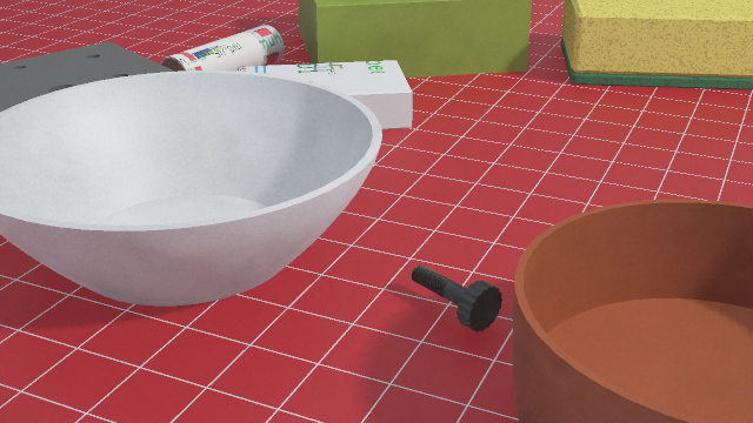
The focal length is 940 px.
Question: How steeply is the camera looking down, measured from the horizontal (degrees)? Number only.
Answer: 26

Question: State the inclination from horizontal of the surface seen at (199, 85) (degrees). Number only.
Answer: 71

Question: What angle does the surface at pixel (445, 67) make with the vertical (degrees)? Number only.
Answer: 0

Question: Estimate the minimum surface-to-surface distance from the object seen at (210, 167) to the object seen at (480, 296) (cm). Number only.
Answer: 2.9

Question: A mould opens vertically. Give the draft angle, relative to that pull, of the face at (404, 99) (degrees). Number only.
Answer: 1

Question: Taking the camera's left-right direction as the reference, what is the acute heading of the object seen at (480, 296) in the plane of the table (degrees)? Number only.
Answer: 48

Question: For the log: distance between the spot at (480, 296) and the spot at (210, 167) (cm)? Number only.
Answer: 13.4

